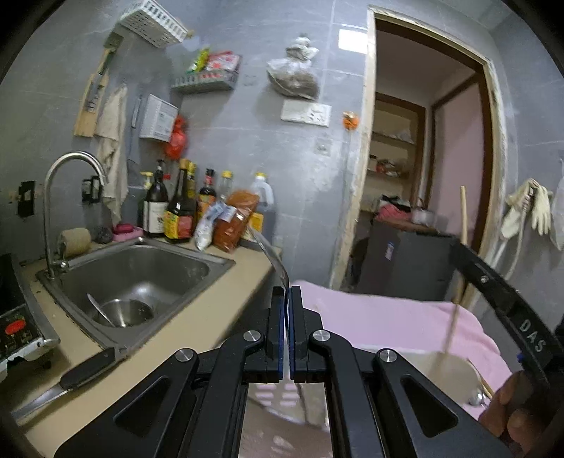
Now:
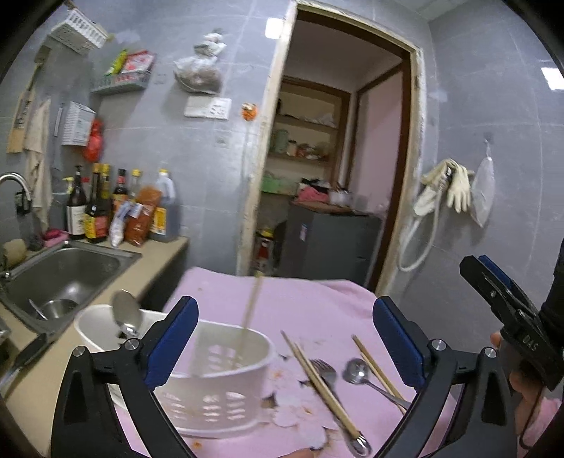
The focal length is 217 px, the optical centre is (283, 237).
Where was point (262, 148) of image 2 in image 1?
[363, 159]
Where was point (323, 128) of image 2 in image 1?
[402, 143]
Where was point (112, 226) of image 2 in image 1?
[199, 227]
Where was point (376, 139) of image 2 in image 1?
[455, 156]
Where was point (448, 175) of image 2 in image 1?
[530, 196]
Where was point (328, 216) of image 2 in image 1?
[415, 235]
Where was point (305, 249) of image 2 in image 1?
[391, 269]
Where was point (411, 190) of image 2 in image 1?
[497, 211]
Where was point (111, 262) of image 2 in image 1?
[196, 266]
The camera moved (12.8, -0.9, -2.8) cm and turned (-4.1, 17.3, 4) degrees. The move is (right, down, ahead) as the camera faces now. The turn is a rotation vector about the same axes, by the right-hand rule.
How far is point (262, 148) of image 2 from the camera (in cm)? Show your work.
In image 1: (363, 159)
Lens distortion: too large to triangulate
Depth by eye ≈ 75.2 cm
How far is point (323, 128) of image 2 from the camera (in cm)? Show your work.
In image 1: (402, 143)
Lens distortion: too large to triangulate
Depth by eye ≈ 199.2 cm
